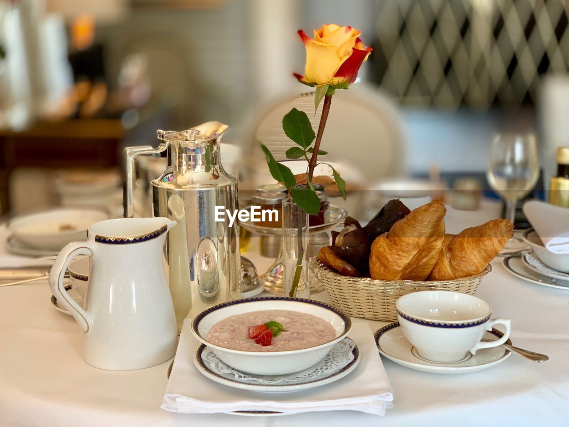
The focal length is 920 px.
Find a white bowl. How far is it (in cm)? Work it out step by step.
Location: (271, 357)
Edges: (194, 335), (347, 333)
Apparent size = sqrt((347 - 194)^2 + (335 - 333)^2) = 153 px
Actual size ≈ 16.6 cm
Distance = focal length * actual size / apparent size = 920 * 16.6 / 153 = 99.8 cm
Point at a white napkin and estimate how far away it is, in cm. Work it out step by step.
Location: (316, 399)
Edges: (167, 387), (389, 384)
Apparent size = sqrt((389 - 167)^2 + (387 - 384)^2) = 222 px
Actual size ≈ 23.0 cm
Distance = focal length * actual size / apparent size = 920 * 23.0 / 222 = 95.3 cm
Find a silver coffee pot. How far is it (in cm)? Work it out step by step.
Location: (194, 217)
Edges: (182, 132), (206, 308)
Apparent size = sqrt((206 - 182)^2 + (308 - 132)^2) = 178 px
Actual size ≈ 21.8 cm
Distance = focal length * actual size / apparent size = 920 * 21.8 / 178 = 112.7 cm
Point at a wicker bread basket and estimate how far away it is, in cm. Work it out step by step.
Location: (383, 291)
Edges: (328, 292), (478, 286)
Apparent size = sqrt((478 - 328)^2 + (292 - 286)^2) = 150 px
Actual size ≈ 18.9 cm
Distance = focal length * actual size / apparent size = 920 * 18.9 / 150 = 115.9 cm
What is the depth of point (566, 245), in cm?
131.5
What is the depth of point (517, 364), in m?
1.049
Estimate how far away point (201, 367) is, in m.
0.987
